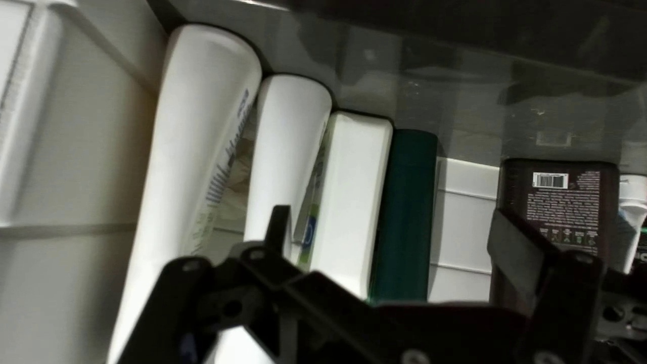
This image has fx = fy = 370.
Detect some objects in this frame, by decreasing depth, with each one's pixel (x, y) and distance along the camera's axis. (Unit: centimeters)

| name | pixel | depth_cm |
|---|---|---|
| dark brown bottle | [573, 205] | 29.4 |
| dark green bottle | [401, 264] | 27.6 |
| white bottle | [356, 159] | 26.5 |
| white tube | [294, 111] | 22.2 |
| white tube | [211, 80] | 17.6 |
| white plastic bin | [79, 80] | 13.7 |

